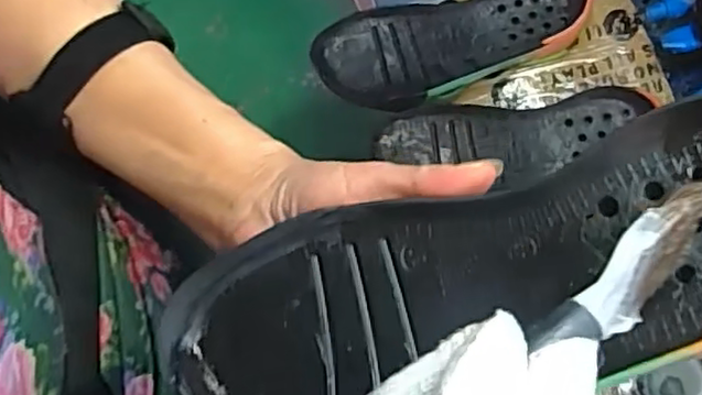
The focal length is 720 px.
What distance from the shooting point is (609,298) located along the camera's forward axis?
0.211m

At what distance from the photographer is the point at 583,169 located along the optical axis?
0.838 ft

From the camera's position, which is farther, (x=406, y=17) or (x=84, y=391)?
(x=406, y=17)

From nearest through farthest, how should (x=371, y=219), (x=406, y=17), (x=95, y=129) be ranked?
(x=371, y=219) < (x=95, y=129) < (x=406, y=17)

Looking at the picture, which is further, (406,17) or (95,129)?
(406,17)

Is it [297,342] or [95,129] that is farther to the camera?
[95,129]

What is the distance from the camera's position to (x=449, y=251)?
0.288 m

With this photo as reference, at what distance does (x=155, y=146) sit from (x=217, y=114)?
0.100ft

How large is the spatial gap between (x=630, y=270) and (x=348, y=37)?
50.0 cm

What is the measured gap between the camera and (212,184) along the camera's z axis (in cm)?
35.4

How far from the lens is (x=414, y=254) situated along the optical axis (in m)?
0.296

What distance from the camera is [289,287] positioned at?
1.041 feet

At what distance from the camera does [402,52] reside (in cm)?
66.4

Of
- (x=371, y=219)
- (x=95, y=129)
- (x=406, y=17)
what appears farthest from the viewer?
(x=406, y=17)

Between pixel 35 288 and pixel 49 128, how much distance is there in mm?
92

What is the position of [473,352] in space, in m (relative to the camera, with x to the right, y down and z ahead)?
(0.033, 0.039, 0.189)

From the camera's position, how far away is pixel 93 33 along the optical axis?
0.379 metres

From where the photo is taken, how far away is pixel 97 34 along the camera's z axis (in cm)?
38.0

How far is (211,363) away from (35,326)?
67 millimetres

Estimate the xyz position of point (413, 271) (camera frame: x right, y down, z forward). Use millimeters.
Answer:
(28, 29, 295)

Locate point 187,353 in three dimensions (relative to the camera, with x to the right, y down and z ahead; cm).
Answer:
(-6.0, 6.0, 32.1)

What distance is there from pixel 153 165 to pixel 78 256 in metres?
0.071

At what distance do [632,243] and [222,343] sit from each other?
180 mm
